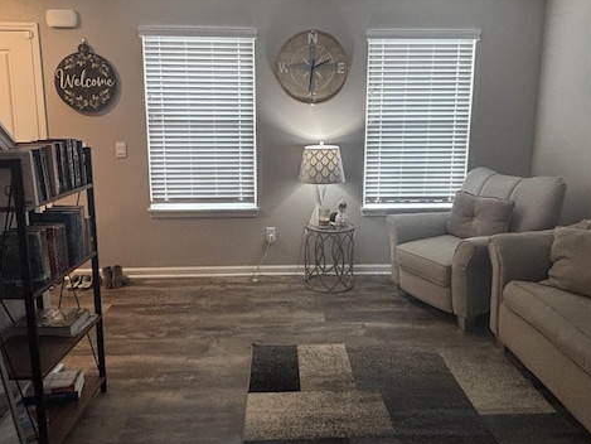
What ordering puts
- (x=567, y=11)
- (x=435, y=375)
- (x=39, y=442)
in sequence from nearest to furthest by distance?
(x=39, y=442) < (x=435, y=375) < (x=567, y=11)

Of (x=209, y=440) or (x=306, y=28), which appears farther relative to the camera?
(x=306, y=28)

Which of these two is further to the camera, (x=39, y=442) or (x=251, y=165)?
(x=251, y=165)

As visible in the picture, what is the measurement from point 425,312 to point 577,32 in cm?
238

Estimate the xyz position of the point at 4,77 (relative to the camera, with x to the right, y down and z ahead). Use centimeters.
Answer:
(-235, -117, 383)

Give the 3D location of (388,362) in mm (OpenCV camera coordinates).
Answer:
(549, 820, 2847)

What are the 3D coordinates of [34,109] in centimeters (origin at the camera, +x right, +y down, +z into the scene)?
(-214, -93, 389)

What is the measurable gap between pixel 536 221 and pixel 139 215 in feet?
10.3

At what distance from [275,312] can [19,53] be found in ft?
9.48

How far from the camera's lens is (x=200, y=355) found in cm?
296

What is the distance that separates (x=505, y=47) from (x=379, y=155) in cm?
139

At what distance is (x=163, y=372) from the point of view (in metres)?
2.78

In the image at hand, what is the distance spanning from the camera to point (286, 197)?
13.7 ft

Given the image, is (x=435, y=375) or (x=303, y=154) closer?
(x=435, y=375)

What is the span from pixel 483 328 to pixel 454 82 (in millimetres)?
2057

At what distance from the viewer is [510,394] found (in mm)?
2541

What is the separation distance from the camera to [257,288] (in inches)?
158

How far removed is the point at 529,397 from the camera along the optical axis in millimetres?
2509

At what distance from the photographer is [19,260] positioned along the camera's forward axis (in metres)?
1.92

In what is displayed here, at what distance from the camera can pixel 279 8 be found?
12.5 feet

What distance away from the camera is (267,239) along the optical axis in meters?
4.24

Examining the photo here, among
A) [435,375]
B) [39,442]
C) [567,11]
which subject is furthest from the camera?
[567,11]

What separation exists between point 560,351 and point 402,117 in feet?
7.73
